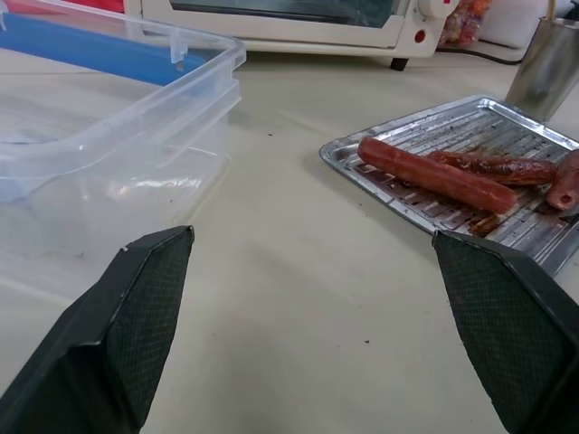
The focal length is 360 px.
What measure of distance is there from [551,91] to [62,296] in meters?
0.435

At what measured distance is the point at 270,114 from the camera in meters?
0.284

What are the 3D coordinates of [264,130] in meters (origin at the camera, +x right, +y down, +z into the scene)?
(-0.017, -0.064, 0.261)

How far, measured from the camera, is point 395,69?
43.1 centimetres

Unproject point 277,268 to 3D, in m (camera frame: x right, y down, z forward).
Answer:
(-0.005, 0.023, 0.161)

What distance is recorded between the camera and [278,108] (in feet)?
0.972

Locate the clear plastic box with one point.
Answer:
(109, 171)

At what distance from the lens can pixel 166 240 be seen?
0.273ft

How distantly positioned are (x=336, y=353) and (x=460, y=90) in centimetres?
37.5

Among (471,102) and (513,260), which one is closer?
(513,260)

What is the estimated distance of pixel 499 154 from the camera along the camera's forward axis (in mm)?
278

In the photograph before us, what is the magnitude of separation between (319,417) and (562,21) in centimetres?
40.3

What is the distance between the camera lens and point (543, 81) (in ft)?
1.126

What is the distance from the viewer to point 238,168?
0.218m

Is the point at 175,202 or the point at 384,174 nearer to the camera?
the point at 175,202

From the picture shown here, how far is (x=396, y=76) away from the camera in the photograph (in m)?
0.413

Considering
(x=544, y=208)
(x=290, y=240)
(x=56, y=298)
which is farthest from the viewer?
(x=544, y=208)

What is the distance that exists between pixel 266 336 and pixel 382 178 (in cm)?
14.0
